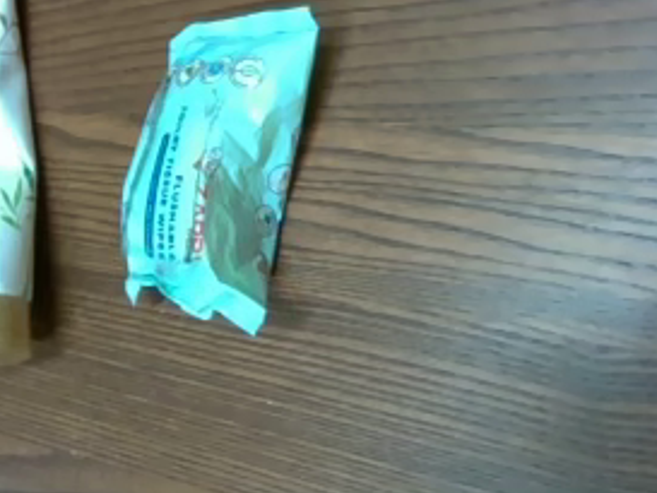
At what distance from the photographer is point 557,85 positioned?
11.24 inches

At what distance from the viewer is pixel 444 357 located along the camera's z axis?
0.976 feet

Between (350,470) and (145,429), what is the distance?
101mm

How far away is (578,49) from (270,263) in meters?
0.141

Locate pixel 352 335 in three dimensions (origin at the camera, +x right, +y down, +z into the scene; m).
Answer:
(0.009, 0.036, 0.312)

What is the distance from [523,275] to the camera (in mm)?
287

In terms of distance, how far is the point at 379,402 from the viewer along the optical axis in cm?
30.7

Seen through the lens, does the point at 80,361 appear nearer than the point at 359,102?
No

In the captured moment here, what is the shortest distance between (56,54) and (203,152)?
13.5 cm

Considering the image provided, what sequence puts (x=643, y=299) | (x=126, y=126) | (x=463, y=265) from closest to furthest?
(x=643, y=299)
(x=463, y=265)
(x=126, y=126)

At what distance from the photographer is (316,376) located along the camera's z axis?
318 mm

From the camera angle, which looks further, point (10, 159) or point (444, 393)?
point (10, 159)

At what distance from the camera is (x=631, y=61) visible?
0.276m

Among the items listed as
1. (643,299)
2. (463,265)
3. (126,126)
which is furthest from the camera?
(126,126)

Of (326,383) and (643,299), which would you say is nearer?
(643,299)

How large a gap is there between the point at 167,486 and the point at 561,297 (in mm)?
191

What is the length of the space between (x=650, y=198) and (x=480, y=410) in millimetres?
96

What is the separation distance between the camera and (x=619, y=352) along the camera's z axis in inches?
10.73

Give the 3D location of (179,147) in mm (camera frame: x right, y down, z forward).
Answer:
(-57, -38, 300)

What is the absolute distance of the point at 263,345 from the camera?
328mm

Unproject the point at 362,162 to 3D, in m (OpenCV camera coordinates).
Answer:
(0.013, -0.033, 0.314)

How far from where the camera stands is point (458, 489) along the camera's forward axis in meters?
0.292
